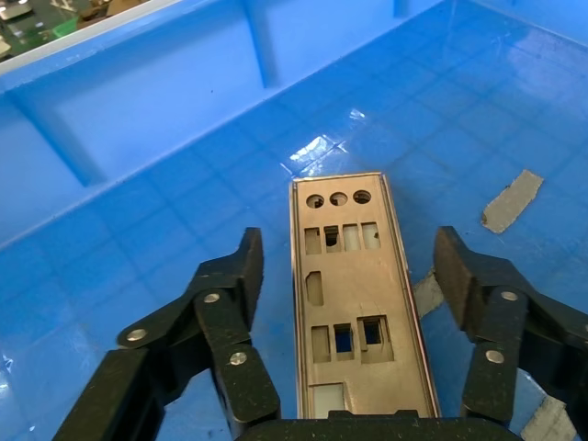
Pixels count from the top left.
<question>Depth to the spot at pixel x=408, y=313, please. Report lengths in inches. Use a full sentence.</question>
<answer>The distance between the lens and the spot at pixel x=408, y=313 is 6.2 inches.</answer>
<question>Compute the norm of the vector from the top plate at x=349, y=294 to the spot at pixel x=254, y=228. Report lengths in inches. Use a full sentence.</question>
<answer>Going straight from the top plate at x=349, y=294 to the spot at pixel x=254, y=228 covers 1.9 inches.</answer>
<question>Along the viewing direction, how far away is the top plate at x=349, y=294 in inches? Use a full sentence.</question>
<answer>The range from the camera to the top plate at x=349, y=294 is 6.5 inches.</answer>
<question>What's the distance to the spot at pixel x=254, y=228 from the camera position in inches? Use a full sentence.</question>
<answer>Relative to the camera, the spot at pixel x=254, y=228 sits at a depth of 6.4 inches.</answer>
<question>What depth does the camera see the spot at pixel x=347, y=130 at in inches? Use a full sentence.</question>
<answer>Measured from the camera, the spot at pixel x=347, y=130 is 9.8 inches away.</answer>
